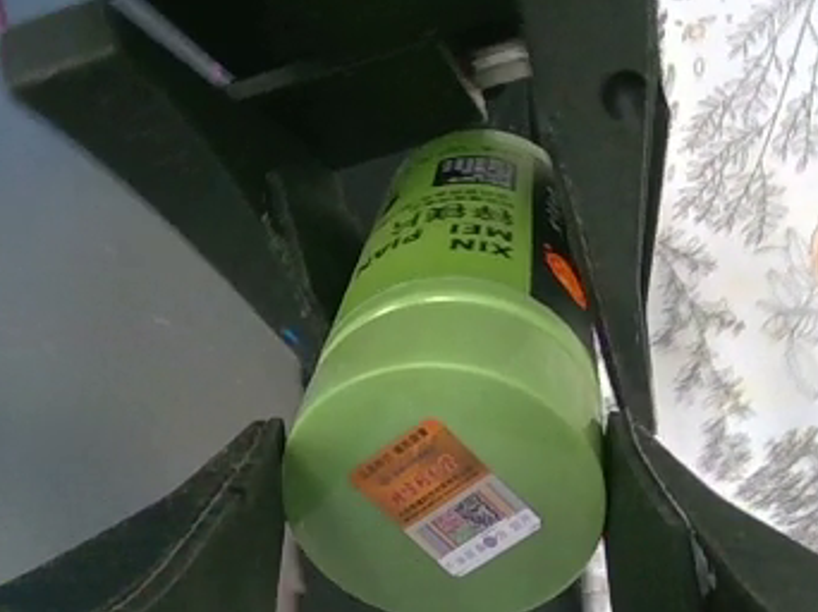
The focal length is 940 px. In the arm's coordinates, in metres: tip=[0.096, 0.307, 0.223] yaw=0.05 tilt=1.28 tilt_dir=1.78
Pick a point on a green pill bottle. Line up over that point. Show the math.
Green pill bottle: at (443, 488)
Going straight down, the gripper lands at: (741, 568)
Error right in the picture ≈ 0.003 m
Error up in the picture ≈ -0.009 m (as if seen from straight overhead; perspective puts the point's pixel above the landing spot)
Picture right, in the arm's axes = (cos(yaw), sin(yaw)) = (cos(0.05), sin(0.05)) = (0.999, 0.050)
Picture up, in the arm's axes = (-sin(yaw), cos(yaw)) = (-0.050, 0.999)
Move = error right × picture right + error up × picture up = 0.003 × (0.999, 0.050) + (-0.009) × (-0.050, 0.999) = (0.003, -0.009) m
Target = tip + move = (0.096, 0.307) + (0.003, -0.009) = (0.099, 0.298) m
Length of the move = √(0.003² + (-0.009)²) = 0.009 m
Lined up to begin with (within 0.02 m)? 0.009 < 0.02, so yes
